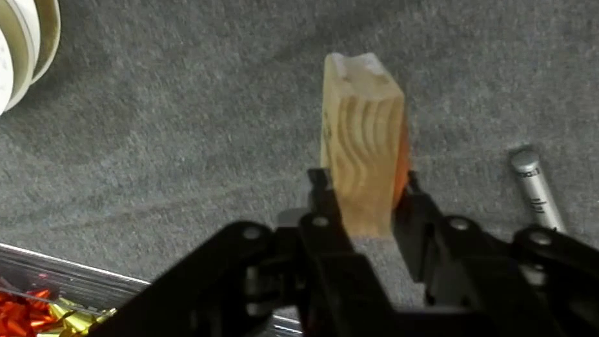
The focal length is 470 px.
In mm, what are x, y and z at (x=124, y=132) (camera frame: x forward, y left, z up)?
(269, 101, 21)

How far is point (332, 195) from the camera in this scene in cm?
14.7

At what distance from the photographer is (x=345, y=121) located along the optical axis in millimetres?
155

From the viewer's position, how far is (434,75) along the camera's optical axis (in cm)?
25.0

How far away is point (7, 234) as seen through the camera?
306mm

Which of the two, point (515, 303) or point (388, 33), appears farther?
point (388, 33)

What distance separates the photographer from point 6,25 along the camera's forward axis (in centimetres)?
20.3

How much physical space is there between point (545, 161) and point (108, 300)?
29.6 cm

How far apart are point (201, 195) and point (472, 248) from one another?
200 millimetres

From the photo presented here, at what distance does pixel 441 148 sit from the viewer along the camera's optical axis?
27.0cm

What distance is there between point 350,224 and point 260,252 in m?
0.06

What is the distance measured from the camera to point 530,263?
0.12 meters

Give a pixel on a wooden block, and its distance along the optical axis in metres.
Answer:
(363,134), 0.156 metres

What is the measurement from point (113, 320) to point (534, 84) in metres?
0.24

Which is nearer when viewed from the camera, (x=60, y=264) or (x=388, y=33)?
(x=388, y=33)

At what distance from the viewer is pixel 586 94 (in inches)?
10.00

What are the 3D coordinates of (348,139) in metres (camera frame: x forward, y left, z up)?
(0.156, -0.016, 0.010)

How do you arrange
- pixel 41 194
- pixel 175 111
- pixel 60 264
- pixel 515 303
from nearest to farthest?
1. pixel 515 303
2. pixel 175 111
3. pixel 41 194
4. pixel 60 264
